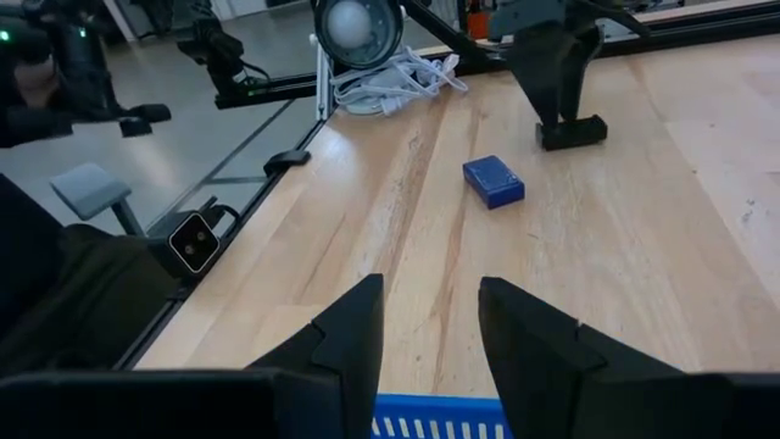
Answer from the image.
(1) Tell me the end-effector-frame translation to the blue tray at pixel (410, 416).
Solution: left by 0.3 cm, then down by 7.9 cm, then forward by 2.9 cm
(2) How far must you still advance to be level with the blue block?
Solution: ~23.7 cm
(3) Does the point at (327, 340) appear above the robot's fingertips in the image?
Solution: no
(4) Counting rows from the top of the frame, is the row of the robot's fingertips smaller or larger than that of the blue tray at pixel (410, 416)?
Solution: smaller
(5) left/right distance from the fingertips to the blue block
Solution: right by 8.5 cm
